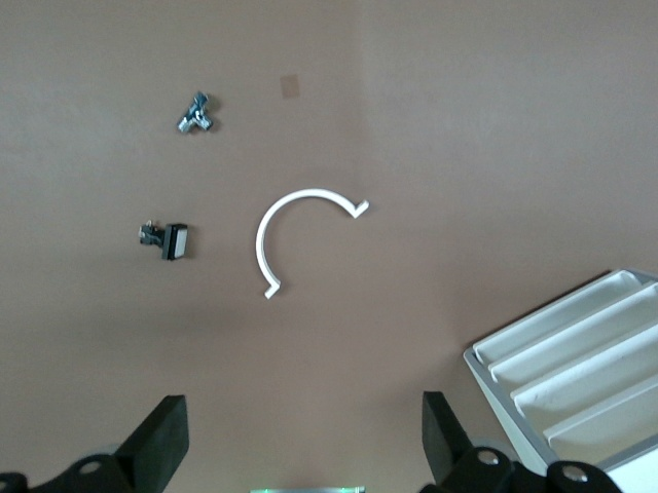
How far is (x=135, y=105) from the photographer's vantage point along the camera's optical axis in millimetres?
538

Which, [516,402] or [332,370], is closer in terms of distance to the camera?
[516,402]

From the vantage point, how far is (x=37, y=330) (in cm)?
59.5

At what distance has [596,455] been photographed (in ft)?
1.258

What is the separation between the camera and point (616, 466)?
338 mm

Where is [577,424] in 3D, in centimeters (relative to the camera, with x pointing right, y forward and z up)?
(25.4, 41.0, -18.1)

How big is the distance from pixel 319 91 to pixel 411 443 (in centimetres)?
56.3

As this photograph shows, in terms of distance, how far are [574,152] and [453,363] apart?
358mm

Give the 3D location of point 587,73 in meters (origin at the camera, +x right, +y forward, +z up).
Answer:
(0.353, 0.545, 0.246)

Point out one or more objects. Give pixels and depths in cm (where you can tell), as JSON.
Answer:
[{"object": "thin white plastic half-ring", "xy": [280, 203]}, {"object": "tiny blue-grey metal component", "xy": [193, 114], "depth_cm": 53.0}]

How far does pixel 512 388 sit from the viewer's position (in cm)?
51.1

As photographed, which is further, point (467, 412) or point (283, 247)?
point (467, 412)

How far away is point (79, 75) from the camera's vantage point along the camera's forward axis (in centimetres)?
52.9

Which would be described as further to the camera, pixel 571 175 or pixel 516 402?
pixel 571 175

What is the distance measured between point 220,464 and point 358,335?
1.036 ft

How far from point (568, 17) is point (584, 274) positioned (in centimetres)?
36.3

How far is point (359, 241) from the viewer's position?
58.3 centimetres

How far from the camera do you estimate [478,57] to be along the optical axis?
538mm
